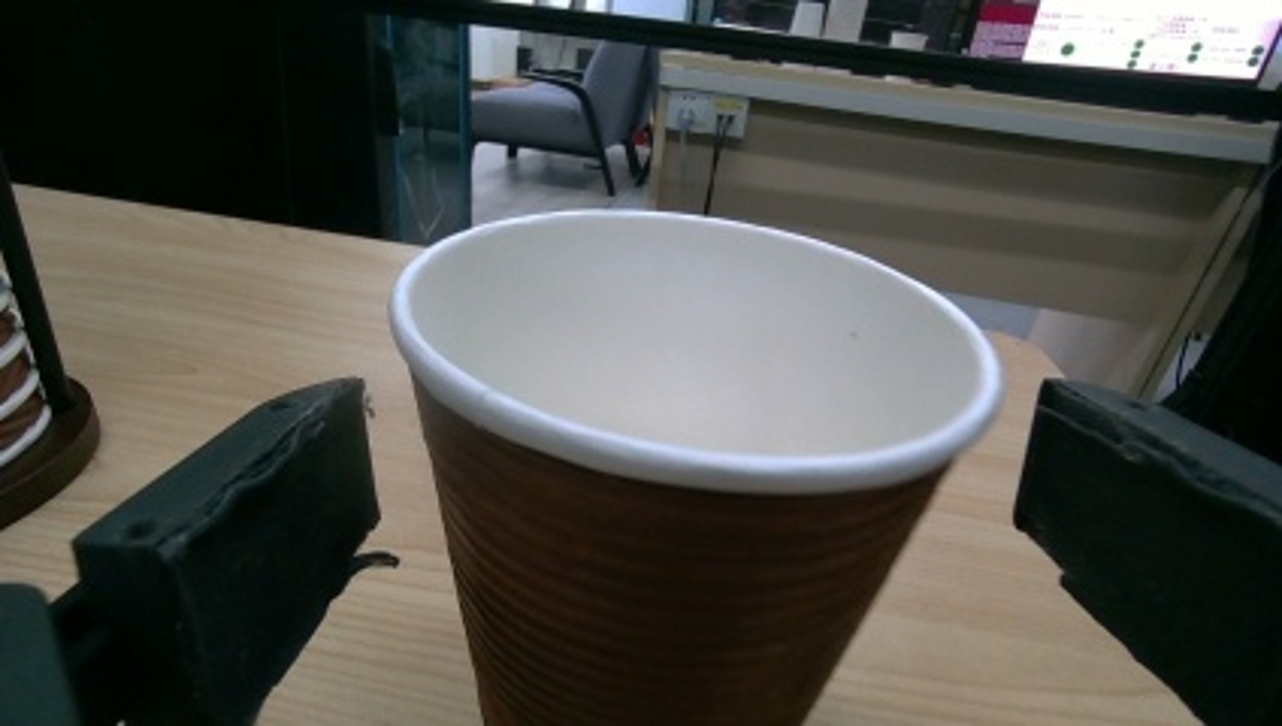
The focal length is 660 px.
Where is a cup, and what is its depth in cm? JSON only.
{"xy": [687, 500], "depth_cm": 6.6}
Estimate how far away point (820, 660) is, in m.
0.092
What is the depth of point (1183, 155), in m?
1.258
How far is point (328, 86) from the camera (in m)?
1.329
